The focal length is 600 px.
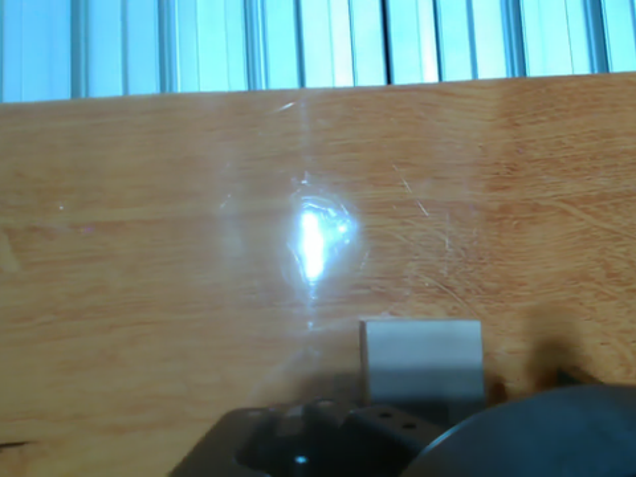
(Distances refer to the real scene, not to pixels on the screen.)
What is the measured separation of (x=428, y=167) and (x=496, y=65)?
0.222ft

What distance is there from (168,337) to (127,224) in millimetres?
60

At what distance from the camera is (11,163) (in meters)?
0.310

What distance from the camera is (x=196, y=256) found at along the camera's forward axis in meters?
0.304

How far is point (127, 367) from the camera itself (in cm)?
29.7

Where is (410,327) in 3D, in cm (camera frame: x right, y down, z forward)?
(3.8, 3.7, 24.8)

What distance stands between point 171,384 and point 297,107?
152mm

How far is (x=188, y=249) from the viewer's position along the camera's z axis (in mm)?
304

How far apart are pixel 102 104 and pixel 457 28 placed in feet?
0.622

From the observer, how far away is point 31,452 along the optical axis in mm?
293

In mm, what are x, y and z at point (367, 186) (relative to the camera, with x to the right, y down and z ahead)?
(26, -27, 307)

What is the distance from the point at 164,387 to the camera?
0.970 ft

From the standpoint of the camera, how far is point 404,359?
0.807ft

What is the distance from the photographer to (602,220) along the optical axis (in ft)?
0.993

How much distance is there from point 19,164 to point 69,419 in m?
0.128

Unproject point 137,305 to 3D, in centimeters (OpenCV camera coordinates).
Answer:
(-8.9, 3.3, 30.1)

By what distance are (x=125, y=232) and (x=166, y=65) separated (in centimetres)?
9.0

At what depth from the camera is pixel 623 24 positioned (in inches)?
12.50
